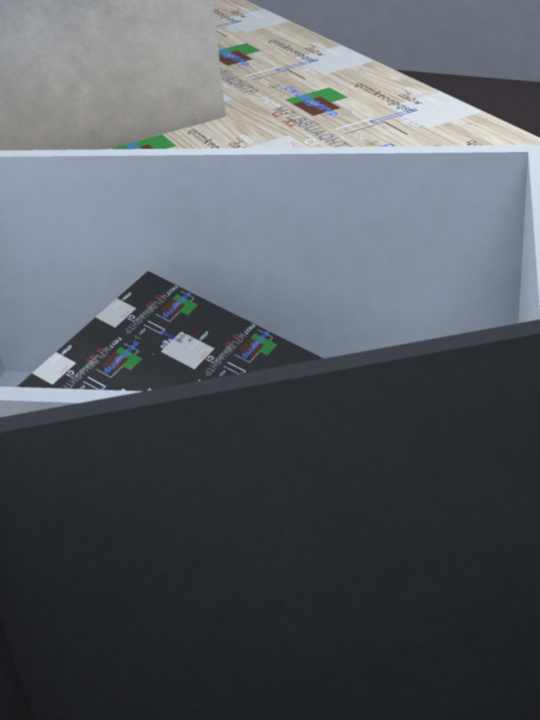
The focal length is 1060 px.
Range to point (305, 602)?
A: 1.105 metres B: 0.674 metres C: 0.411 metres D: 1.811 metres
C
how much behind point (107, 249) is point (311, 138)
A: 0.189 metres B: 0.045 metres C: 0.092 metres D: 0.386 metres
D
what is distance of point (80, 518) to the camera
A: 0.167 metres B: 0.248 metres C: 0.366 metres
C
Point (265, 698) and point (48, 332): which is further from the camera?
A: point (48, 332) B: point (265, 698)
A
How far is point (311, 138) from point (48, 332)?
A: 0.184 metres B: 0.443 metres C: 0.286 metres
B
